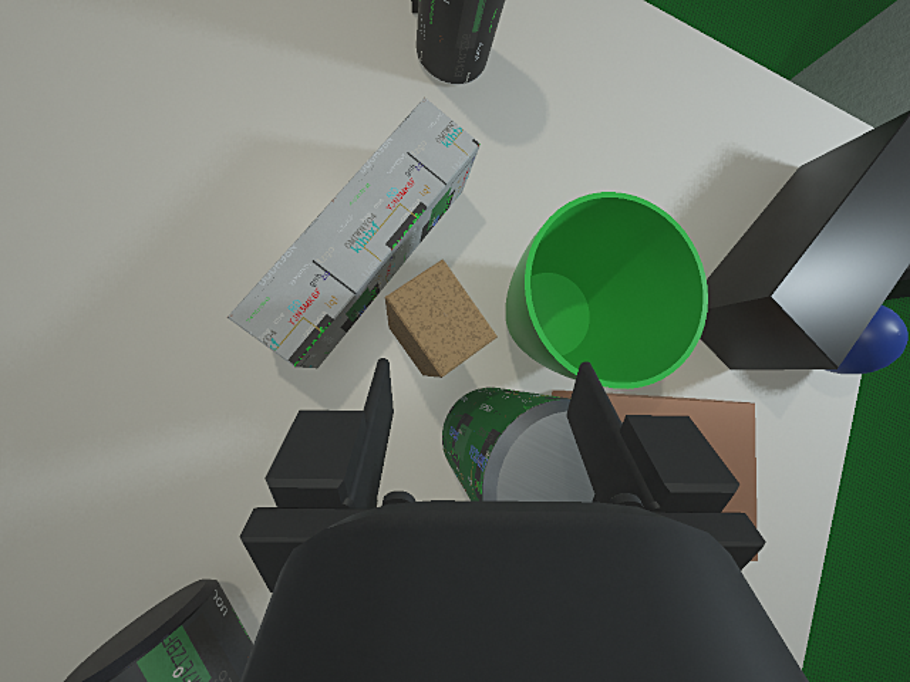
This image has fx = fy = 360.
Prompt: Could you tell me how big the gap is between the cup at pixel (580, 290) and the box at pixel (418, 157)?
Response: About 0.057 m

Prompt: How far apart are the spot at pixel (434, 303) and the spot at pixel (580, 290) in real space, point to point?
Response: About 0.159 m

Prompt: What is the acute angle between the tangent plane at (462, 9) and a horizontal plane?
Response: About 90°

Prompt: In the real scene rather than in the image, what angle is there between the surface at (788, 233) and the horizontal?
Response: About 90°

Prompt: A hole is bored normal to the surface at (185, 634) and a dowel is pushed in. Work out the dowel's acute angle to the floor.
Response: About 33°

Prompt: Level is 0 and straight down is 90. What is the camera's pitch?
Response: About 79°

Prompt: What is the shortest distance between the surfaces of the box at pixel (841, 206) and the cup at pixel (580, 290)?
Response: About 0.057 m

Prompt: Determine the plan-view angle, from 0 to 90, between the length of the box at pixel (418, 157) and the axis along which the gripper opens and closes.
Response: About 54°

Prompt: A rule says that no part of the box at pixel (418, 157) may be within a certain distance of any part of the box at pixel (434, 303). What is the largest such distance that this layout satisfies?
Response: About 0.019 m

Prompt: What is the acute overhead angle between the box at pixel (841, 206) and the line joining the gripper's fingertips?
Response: About 47°

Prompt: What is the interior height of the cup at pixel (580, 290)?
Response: About 0.083 m

